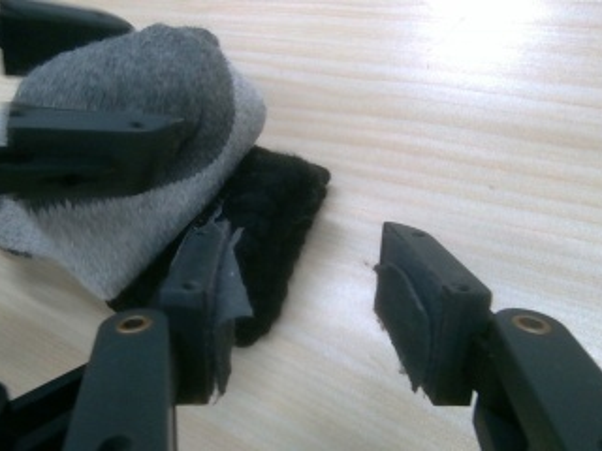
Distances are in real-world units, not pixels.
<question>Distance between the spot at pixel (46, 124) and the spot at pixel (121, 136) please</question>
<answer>1.4 cm</answer>
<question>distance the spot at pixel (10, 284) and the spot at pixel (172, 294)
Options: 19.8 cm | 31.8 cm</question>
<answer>19.8 cm</answer>
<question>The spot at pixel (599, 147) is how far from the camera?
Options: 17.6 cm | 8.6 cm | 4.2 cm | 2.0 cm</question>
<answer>17.6 cm</answer>
